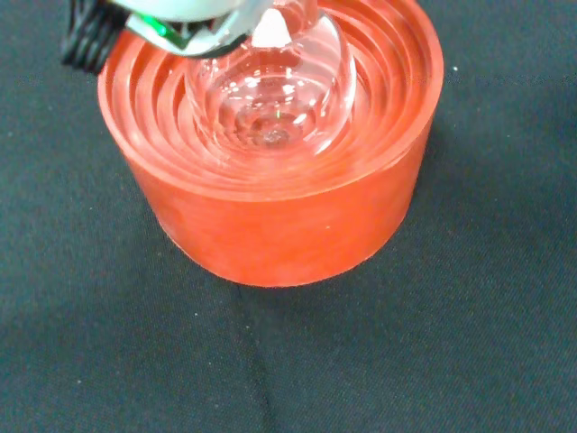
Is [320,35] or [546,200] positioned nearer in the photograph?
[320,35]

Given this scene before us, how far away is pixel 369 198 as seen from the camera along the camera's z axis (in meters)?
0.143

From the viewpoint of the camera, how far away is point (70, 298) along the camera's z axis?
17.3 centimetres

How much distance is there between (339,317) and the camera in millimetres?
166

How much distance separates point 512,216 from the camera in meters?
0.182

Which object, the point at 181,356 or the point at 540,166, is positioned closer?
the point at 181,356

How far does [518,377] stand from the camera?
15.5cm

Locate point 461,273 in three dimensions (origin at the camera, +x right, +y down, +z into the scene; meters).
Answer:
(0.053, 0.018, 0.172)

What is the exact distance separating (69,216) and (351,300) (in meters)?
0.100

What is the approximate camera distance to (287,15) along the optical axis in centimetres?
14.4

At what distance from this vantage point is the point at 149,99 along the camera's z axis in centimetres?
15.7

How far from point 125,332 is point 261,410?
48 millimetres

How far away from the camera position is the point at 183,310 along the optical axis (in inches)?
6.68

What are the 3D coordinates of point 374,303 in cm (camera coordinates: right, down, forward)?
(2.5, 2.6, 16.8)

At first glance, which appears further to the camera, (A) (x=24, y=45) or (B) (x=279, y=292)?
(A) (x=24, y=45)

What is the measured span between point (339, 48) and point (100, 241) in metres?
0.099

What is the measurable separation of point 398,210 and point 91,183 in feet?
0.354
